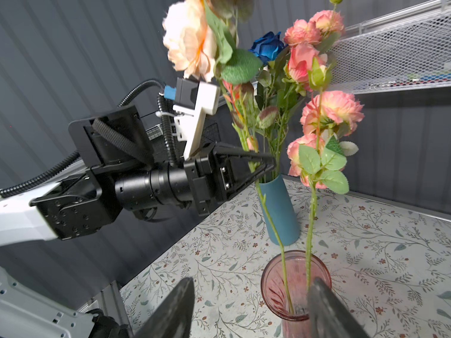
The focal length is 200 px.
**Question:** Give the pixel coordinates of a pink rose. It may not be in the frame, in which case answer "None".
**Answer:** x=332, y=108

**Question:** Which way in the onboard image, up or down, gets the tool pointing at the cream flower near x=186, y=40? It may not be in the frame, in which case answer "None".
**Answer:** up

